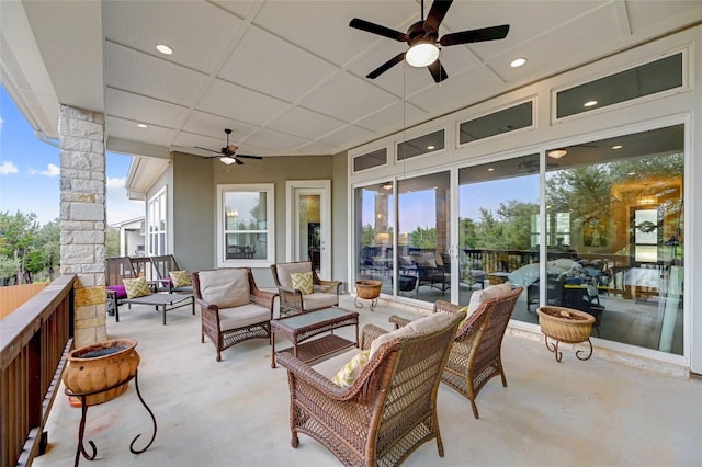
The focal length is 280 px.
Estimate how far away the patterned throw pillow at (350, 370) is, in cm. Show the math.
Edge pixels: (335, 384), (369, 350)
Actual size ≈ 25.7 cm
Size in the image = √((369 - 335)² + (384 - 350)²) = 48 px
Depth = focal length × actual size / size in the image = 280 × 25.7 / 48 = 149.9 cm
